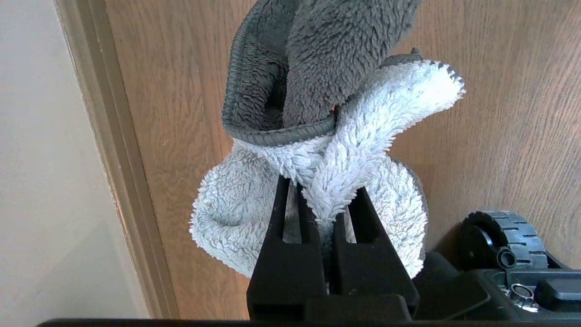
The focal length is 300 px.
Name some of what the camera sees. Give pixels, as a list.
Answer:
- cloth (362, 135)

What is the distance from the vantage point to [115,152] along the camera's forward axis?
425 mm

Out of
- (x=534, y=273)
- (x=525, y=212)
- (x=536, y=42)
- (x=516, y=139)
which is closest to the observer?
(x=534, y=273)

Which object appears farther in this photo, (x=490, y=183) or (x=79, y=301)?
(x=490, y=183)

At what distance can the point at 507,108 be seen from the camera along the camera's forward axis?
1.515ft

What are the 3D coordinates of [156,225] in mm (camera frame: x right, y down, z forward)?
(-244, 103, 545)

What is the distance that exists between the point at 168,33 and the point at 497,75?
1.595ft

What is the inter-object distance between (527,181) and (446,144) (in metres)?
0.171

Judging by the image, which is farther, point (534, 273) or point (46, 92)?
point (534, 273)

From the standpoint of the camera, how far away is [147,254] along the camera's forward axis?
52.1 centimetres

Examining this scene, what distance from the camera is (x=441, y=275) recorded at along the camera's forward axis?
16.95 inches

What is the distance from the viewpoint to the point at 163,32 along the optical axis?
1.364 ft

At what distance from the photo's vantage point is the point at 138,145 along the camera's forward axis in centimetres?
48.4

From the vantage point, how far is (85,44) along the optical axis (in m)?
0.367

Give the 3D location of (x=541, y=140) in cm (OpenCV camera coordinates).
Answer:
(41.3, -4.7, 48.3)

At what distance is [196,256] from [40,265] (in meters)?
0.285

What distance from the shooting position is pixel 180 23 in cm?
41.1

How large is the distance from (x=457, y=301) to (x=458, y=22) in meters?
0.371
